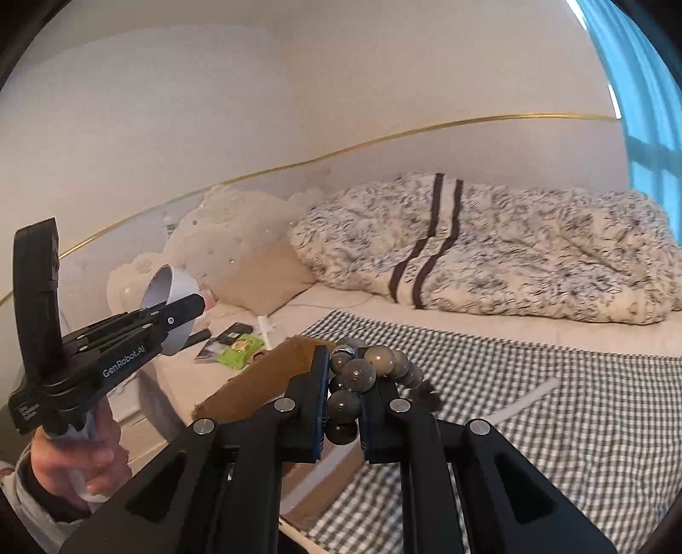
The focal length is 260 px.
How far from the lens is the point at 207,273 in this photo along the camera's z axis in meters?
1.233

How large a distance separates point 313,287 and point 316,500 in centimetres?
91.1

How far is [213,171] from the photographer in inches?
51.87

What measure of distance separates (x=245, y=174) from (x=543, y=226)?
158.7cm

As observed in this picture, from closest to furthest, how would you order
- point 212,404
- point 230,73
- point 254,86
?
point 212,404
point 230,73
point 254,86

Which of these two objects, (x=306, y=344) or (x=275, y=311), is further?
(x=275, y=311)

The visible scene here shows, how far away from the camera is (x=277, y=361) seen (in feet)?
1.602

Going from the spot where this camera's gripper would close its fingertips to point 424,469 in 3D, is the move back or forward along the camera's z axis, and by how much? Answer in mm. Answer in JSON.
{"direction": "back", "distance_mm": 79}

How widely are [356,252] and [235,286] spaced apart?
1.881ft

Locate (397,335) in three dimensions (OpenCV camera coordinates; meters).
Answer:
(0.148, 0.128, 0.670)

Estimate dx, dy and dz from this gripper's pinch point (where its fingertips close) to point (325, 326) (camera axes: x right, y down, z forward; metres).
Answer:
(-0.047, 0.082, 0.657)

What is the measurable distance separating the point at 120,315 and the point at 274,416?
0.617ft

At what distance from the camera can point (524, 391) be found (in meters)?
0.375

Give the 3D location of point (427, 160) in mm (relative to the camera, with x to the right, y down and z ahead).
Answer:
(480, -703, 1287)

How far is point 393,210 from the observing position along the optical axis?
1046mm

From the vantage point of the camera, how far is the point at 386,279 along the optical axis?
848mm

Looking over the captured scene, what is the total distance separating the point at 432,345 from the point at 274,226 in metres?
1.240

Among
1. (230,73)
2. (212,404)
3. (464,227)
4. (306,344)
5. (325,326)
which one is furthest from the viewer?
(230,73)

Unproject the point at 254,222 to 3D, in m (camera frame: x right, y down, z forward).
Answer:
(-0.502, -0.373, 1.449)

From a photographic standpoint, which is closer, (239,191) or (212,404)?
(212,404)

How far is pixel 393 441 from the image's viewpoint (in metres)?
0.067

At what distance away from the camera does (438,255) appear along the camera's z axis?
0.859 m

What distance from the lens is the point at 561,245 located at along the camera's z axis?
630mm

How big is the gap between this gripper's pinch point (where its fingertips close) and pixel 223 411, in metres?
0.387

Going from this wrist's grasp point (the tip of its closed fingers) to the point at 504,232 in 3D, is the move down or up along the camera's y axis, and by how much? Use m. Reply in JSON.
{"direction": "up", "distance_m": 0.231}

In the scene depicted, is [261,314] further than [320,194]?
No

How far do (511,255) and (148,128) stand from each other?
183.0 centimetres
